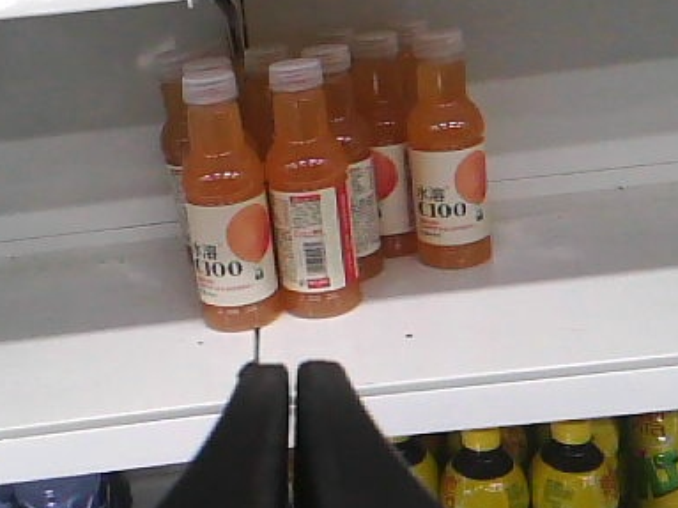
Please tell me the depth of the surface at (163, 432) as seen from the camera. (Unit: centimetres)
57.3cm
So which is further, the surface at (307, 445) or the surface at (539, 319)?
the surface at (539, 319)
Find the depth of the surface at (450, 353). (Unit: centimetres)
61.1cm
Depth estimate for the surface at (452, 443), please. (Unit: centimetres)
71.1cm
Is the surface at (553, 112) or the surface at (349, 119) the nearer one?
the surface at (349, 119)
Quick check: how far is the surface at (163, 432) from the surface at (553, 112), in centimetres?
50.9cm
